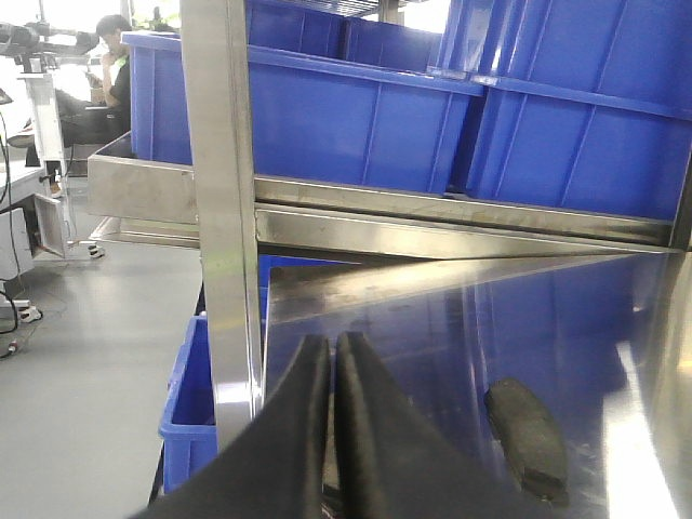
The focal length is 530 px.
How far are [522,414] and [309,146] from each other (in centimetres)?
46.6

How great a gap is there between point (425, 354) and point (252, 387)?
0.956 feet

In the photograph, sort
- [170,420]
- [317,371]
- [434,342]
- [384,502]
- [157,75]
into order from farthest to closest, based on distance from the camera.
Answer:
[170,420] → [157,75] → [434,342] → [317,371] → [384,502]

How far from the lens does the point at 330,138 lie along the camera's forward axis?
727mm

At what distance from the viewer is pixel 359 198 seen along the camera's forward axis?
26.45 inches

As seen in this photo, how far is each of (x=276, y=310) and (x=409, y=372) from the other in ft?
0.53

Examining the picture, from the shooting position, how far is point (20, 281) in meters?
2.49

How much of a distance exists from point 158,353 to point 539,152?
1615mm

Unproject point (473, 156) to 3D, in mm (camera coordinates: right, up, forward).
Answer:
(197, 112, 749)

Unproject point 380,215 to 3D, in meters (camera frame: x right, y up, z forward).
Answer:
(0.060, 0.026, 0.683)

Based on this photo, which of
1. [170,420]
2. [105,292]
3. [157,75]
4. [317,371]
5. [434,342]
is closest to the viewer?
[317,371]

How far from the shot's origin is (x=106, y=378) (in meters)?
1.79

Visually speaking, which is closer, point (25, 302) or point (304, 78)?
point (304, 78)

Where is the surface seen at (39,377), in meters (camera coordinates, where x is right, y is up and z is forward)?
(-0.978, -0.473, 1.787)

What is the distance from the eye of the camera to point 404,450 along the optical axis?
0.238ft

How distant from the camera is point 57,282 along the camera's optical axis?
2.51 m

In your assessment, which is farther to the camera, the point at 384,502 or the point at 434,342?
the point at 434,342

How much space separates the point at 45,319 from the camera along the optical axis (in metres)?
2.17

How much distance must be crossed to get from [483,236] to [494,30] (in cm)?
28.9

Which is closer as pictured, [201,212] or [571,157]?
[201,212]

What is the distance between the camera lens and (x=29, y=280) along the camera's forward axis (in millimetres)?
2527

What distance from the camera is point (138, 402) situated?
1668 millimetres

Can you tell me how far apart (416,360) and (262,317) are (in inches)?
10.70
